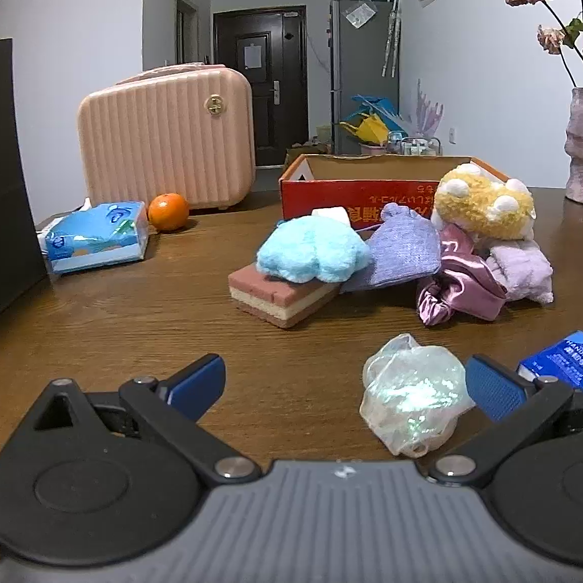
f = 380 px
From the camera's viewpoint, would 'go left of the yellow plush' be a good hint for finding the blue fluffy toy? yes
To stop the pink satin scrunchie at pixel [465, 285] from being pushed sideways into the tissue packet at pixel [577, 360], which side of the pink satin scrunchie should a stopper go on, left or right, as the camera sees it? right
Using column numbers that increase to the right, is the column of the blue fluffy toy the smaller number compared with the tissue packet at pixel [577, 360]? yes
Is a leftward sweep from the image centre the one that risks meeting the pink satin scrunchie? no
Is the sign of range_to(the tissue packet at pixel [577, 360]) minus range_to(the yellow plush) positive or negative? negative
